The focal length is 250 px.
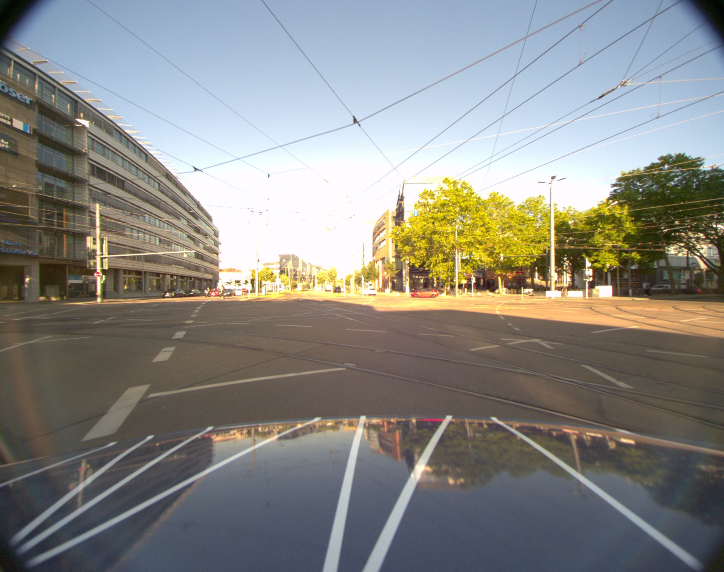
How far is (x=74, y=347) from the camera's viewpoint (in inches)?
281

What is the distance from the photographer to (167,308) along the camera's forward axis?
19.9 m

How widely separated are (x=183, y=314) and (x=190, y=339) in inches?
362

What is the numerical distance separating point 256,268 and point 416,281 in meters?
43.3

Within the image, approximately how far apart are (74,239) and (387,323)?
42.0 metres

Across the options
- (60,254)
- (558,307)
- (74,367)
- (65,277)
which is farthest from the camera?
(65,277)

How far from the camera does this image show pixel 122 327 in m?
10.6

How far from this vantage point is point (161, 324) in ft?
37.9

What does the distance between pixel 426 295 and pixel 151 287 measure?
155 ft

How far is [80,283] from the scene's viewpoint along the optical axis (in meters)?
32.2

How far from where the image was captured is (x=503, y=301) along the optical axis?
25.1 m

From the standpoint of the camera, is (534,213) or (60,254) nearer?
(60,254)

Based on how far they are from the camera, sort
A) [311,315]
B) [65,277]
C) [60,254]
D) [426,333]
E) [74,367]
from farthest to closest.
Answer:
[65,277]
[60,254]
[311,315]
[426,333]
[74,367]

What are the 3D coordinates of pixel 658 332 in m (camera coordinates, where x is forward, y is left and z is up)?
(9.03, -10.47, -1.56)

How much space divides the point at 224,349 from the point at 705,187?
5962cm

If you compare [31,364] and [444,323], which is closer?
[31,364]

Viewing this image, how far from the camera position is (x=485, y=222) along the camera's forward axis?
1636 inches

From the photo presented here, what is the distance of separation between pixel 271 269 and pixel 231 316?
131 feet

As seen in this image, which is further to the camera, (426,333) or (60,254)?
(60,254)

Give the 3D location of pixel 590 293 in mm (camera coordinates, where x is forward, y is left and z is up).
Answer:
(32265, -28830, -618)

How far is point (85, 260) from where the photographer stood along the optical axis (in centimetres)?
3073

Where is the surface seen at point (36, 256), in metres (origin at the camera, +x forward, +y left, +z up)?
(25.96, 33.41, 3.27)

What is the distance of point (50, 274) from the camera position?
100ft
